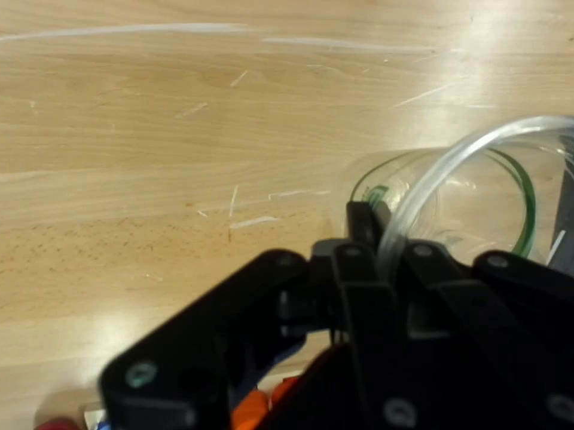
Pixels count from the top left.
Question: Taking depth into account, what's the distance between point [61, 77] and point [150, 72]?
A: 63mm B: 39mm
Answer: A

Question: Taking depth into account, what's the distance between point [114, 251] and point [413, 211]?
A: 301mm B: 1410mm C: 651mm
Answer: A

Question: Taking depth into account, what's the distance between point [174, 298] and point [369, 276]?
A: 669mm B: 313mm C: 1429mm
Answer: B

